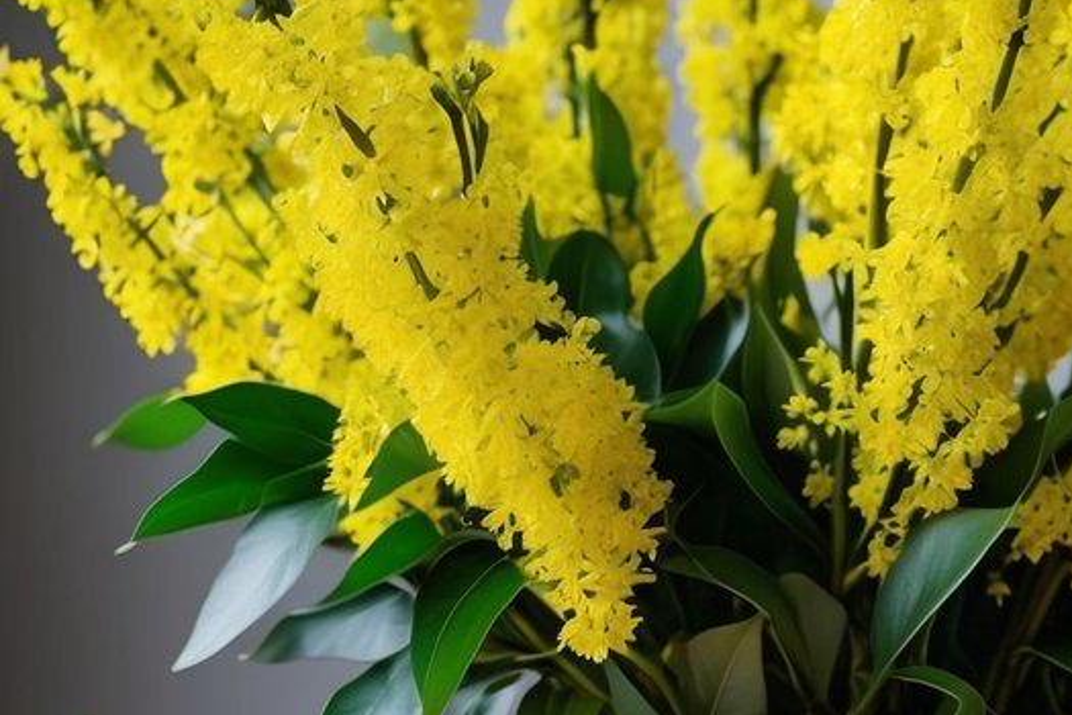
How far back from the lens is the green leaf located at <227, 491>? Answer in a sentence.

Measured from the camera, the green leaf located at <227, 491> is 1.54 m away.

